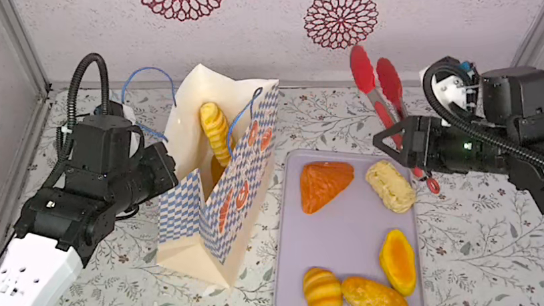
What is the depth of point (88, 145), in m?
0.553
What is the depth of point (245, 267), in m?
0.936
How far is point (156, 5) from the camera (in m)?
1.110
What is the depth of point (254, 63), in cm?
125.0
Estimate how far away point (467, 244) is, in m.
0.968
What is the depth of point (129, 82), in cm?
76.1
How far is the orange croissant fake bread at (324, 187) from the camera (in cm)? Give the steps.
Physical size ≈ 9.8 cm
Endpoints: (300, 187), (349, 187)
Apparent size = 349 - 300 = 49 px
Focal length ≈ 500 px
Distance = focal length × physical size / apparent size = 500 × 9.8 / 49 = 100.0 cm
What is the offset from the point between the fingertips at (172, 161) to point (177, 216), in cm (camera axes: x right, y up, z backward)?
0.6, -8.9, -1.5
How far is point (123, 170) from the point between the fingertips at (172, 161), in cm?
18.7
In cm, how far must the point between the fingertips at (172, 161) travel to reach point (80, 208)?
26.6
